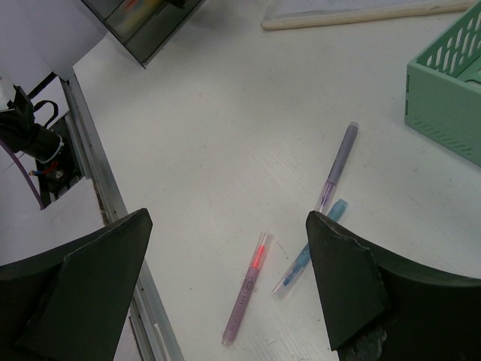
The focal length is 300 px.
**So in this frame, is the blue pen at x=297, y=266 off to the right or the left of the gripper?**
Right.

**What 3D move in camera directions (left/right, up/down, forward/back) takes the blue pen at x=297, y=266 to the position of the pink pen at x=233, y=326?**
6.6 cm to the left, then 6.2 cm down, then 0.1 cm forward.

